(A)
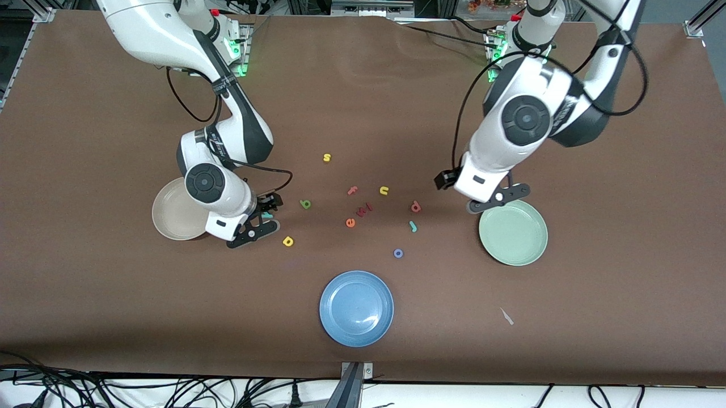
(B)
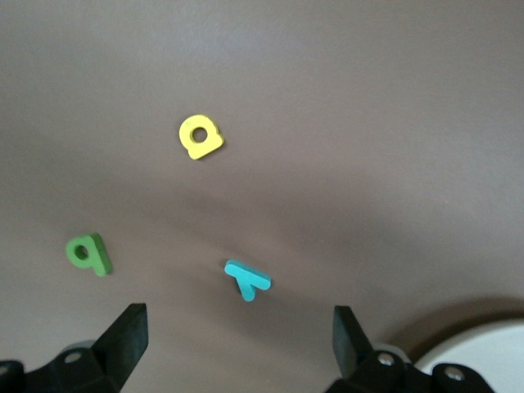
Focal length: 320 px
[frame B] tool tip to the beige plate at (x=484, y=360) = 8.0 inches
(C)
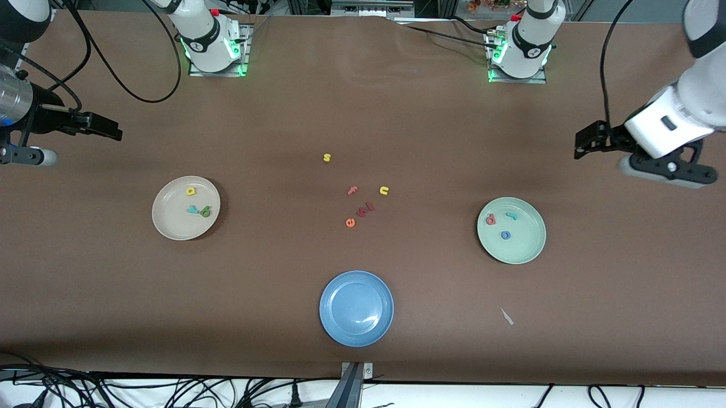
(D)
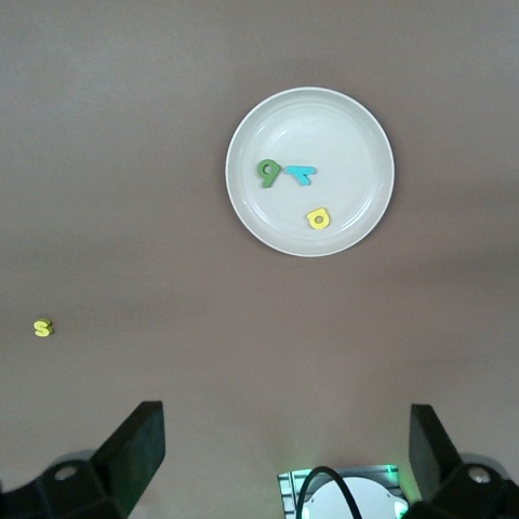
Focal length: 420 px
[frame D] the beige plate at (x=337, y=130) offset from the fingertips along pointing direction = 13.8 inches
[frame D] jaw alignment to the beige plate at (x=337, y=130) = right: 1.5 inches; up: 6.9 inches
